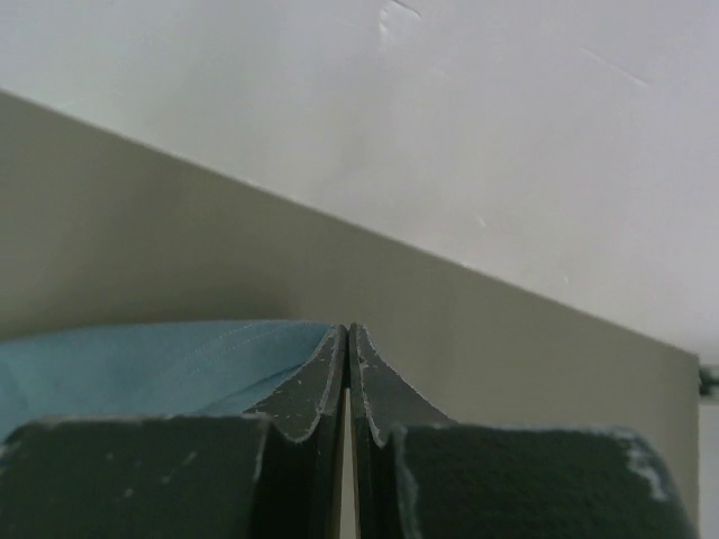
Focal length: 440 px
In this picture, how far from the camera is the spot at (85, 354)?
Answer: I'd estimate 24.2 cm.
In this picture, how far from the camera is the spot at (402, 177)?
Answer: I'd estimate 23.6 cm.
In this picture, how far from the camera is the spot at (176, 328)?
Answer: I'd estimate 25.7 cm.
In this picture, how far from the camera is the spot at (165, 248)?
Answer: I'd estimate 26.5 cm.
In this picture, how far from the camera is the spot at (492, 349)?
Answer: I'd estimate 32.2 cm.
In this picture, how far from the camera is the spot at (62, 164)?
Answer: I'd estimate 25.7 cm.
